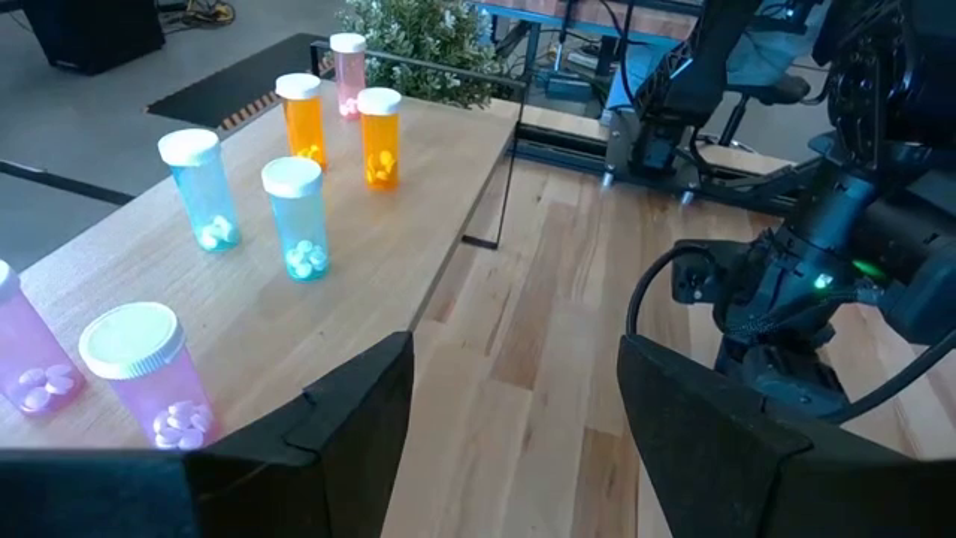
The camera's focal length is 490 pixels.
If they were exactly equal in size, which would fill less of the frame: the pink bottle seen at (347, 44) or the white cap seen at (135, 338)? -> The pink bottle
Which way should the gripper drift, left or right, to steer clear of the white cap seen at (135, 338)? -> Right
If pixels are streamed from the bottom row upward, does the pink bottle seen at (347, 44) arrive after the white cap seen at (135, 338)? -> Yes
